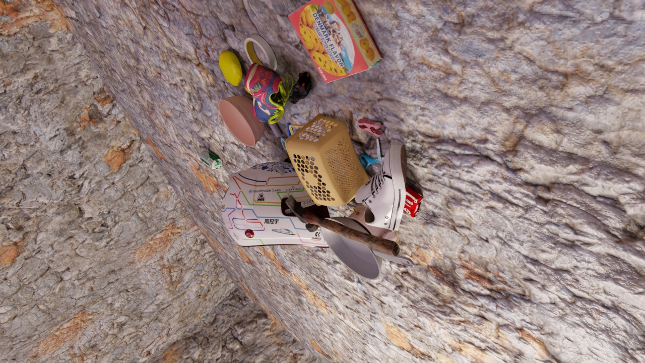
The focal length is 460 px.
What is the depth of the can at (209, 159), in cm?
186.2
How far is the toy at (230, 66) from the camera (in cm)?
119.4
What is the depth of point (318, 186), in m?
1.184
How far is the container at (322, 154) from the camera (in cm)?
104.2
